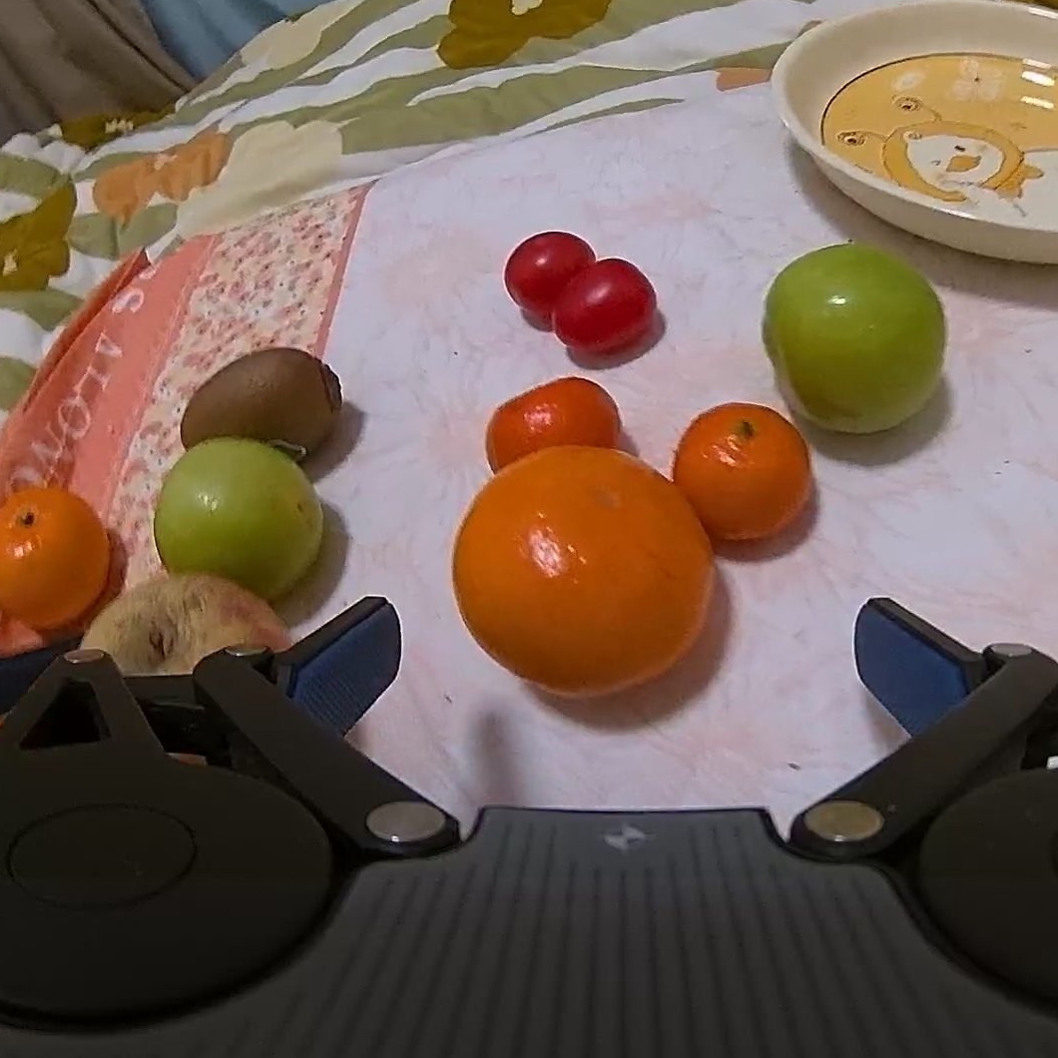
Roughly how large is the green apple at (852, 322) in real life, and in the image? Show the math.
Real span ≈ 5.2 cm
Edges: (833, 245), (880, 432)
Span in pixels = sqrt((880 - 833)^2 + (432 - 245)^2) = 193 px
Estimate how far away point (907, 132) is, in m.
0.285
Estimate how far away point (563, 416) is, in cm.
20.2
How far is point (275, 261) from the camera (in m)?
0.351
